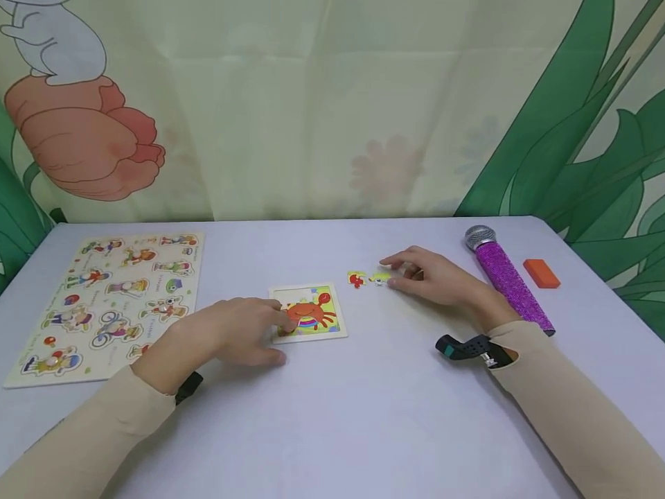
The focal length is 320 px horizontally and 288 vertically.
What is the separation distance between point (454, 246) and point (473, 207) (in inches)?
6.15

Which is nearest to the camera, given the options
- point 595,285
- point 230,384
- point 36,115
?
point 230,384

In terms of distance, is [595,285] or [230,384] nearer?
[230,384]

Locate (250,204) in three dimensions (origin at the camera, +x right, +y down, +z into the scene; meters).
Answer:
(-0.169, -0.101, 0.649)

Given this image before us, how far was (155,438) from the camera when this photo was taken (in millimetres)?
352

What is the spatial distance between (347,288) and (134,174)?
1.480 ft

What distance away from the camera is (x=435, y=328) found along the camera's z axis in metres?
0.498

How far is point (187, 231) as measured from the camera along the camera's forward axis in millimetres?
605

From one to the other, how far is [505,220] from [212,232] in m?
0.601

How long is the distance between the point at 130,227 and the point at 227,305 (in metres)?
0.375

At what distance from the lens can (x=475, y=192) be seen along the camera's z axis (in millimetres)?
710

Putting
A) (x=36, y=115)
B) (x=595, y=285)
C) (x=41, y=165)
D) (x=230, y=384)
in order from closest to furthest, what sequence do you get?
(x=230, y=384)
(x=36, y=115)
(x=41, y=165)
(x=595, y=285)

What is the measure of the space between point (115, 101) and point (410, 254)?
53.6 centimetres

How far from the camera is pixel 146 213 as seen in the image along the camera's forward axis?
624 millimetres

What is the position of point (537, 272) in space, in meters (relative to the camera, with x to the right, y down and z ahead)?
(0.351, 0.044, 0.602)

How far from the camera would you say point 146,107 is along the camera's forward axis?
1.584ft

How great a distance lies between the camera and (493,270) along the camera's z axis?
0.570 m

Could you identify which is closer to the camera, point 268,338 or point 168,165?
point 268,338

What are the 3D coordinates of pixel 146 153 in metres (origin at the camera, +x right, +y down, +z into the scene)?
(-0.329, -0.189, 0.541)

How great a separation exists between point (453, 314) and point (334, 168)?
1.143 feet

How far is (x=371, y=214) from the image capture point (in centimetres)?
71.9

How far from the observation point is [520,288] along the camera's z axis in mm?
535

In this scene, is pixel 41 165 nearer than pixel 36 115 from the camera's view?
No
